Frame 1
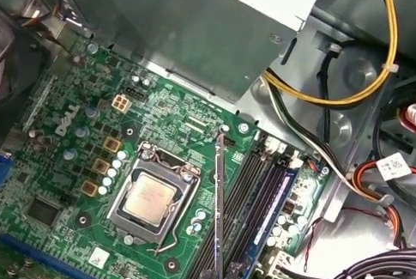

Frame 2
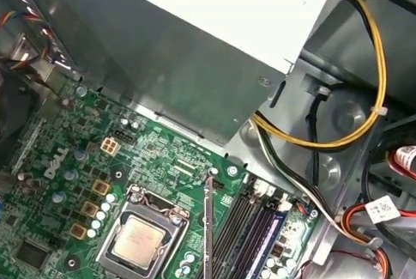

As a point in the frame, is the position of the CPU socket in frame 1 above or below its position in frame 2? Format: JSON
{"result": "above"}

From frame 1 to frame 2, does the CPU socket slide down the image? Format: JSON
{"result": "yes"}

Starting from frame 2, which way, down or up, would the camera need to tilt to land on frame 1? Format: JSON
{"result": "down"}

